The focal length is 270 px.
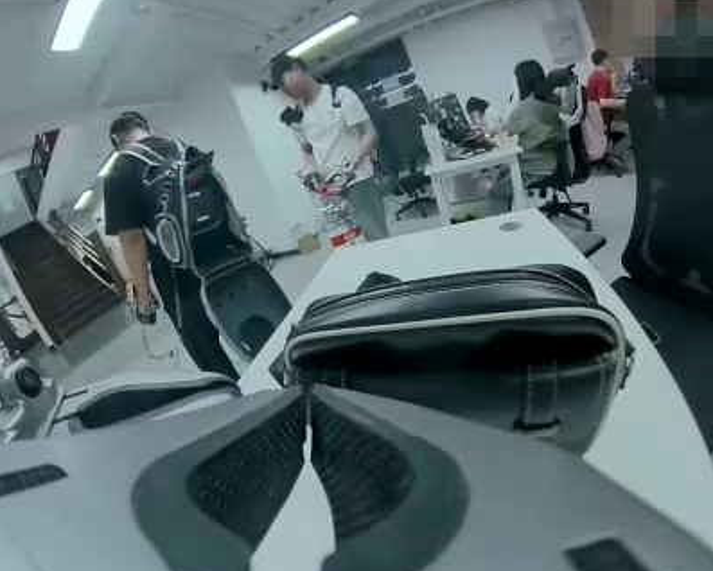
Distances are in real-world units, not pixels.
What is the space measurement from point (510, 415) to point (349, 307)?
12.8 centimetres

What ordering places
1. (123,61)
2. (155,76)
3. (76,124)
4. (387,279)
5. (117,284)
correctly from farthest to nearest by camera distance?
(117,284) → (155,76) → (76,124) → (123,61) → (387,279)

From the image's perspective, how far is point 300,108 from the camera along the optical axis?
136.0 cm

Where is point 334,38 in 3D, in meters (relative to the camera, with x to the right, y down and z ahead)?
(-0.186, -3.668, 3.093)

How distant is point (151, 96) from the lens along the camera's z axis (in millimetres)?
2383

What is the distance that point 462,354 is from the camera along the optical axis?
149 millimetres

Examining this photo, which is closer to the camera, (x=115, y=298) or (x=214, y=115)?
(x=214, y=115)

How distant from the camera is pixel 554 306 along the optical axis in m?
0.132

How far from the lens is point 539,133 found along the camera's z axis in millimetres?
1542

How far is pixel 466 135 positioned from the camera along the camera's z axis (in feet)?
4.961

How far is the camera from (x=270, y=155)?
310.5 cm

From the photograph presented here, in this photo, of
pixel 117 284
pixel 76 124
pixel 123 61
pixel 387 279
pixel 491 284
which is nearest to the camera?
pixel 491 284

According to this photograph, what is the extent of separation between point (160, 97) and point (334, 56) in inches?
111.56

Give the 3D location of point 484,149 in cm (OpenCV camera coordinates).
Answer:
(85.2, -85.0, 158.2)

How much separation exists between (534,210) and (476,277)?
0.657 meters

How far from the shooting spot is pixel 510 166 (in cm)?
150.1

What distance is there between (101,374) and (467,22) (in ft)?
22.176

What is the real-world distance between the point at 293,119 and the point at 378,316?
163.3cm

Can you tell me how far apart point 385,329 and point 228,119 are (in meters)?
3.662

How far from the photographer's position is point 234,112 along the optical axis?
266.9cm

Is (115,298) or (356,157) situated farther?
(115,298)

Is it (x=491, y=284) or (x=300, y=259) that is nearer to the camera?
(x=491, y=284)

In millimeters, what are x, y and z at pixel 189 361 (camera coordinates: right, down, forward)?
(-1369, 675, 1980)
